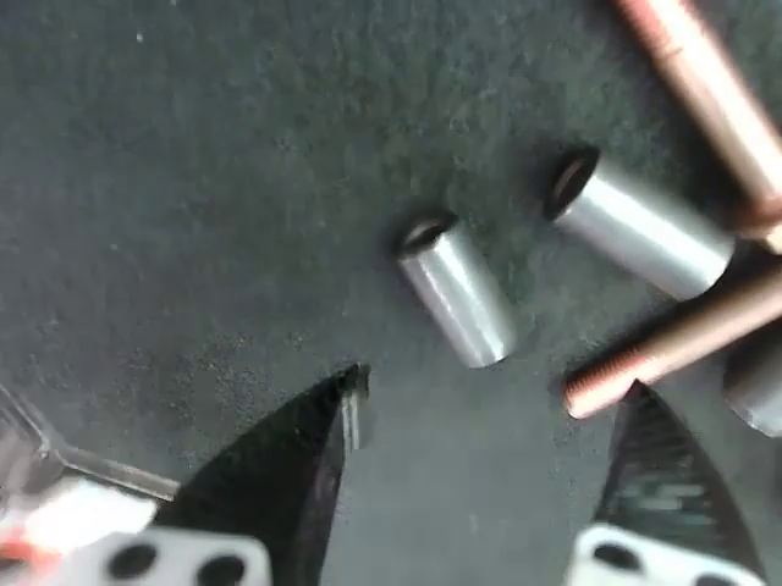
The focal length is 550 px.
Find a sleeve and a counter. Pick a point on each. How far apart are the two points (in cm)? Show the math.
Sleeve: pixel (456, 288), depth ≈ 13.6 cm
Counter: pixel (183, 183), depth ≈ 14.2 cm
Difference across the image ≈ 7.4 cm
Depth difference = 14.2 - 13.6 = 0.6 cm
Distance = sqrt(difference across the image^2 + depth difference^2) = sqrt(7.4^2 + 0.6^2) = 7.4 cm
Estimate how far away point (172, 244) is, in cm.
15.3
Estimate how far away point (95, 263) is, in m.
0.160
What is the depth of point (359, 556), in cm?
22.8
